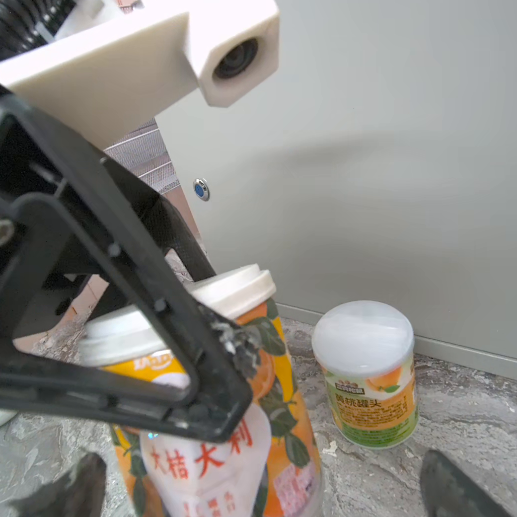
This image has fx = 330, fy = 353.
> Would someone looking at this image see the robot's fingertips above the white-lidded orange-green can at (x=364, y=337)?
No.
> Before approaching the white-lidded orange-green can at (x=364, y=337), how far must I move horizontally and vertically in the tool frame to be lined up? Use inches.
Right by 3.2 in, then down by 2.4 in.
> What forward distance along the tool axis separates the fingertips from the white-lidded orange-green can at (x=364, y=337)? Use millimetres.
141 mm.
